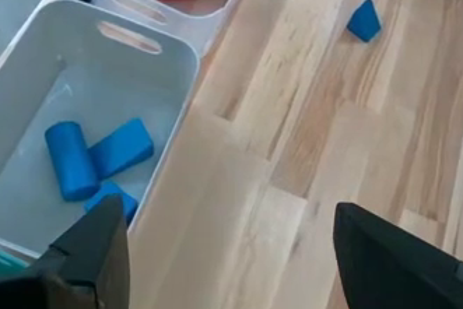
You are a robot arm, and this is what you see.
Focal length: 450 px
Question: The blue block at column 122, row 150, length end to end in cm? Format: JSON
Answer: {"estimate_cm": 5.5}

